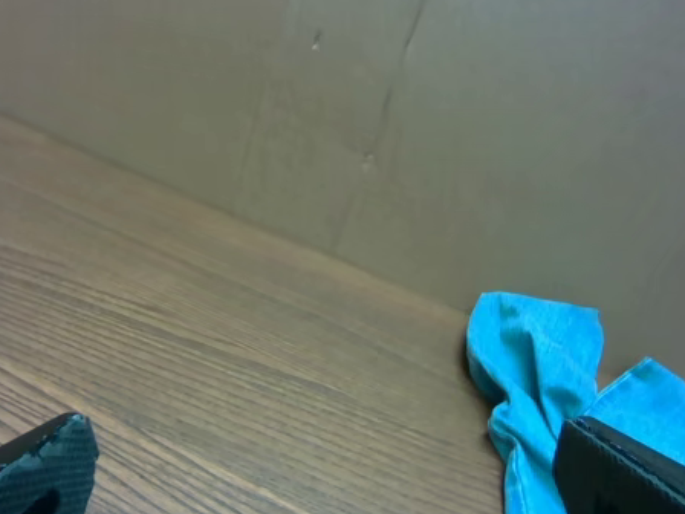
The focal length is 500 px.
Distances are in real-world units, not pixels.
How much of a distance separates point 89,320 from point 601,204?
1.720ft

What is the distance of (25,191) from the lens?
1.731ft

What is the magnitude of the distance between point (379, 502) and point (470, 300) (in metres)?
0.347

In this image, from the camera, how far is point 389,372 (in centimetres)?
46.1

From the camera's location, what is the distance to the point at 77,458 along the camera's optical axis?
8.7 cm

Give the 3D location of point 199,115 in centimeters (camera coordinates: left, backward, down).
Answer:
(18.3, -62.9, -18.1)

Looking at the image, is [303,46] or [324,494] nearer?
[324,494]

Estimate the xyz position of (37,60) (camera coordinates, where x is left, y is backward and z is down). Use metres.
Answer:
(0.417, -0.659, -0.269)

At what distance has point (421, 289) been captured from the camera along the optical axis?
63.8 cm

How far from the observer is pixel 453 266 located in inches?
24.32

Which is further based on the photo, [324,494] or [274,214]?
[274,214]

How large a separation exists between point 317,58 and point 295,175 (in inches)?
5.50

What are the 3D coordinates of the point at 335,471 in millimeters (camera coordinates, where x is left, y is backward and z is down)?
(5, -334, 145)

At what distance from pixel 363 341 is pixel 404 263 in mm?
169

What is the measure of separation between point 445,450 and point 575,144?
1.160 ft

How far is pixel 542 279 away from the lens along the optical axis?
597 mm

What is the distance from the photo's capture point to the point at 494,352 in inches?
19.89

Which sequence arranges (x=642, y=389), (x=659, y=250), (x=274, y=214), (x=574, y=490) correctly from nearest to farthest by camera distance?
(x=574, y=490), (x=642, y=389), (x=659, y=250), (x=274, y=214)

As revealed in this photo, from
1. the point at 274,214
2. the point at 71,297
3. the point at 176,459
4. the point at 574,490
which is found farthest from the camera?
the point at 274,214

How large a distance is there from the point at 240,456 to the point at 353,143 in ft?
1.286

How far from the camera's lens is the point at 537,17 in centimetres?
50.7

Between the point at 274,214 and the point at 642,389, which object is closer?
the point at 642,389

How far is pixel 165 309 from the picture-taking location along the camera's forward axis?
1.405 feet
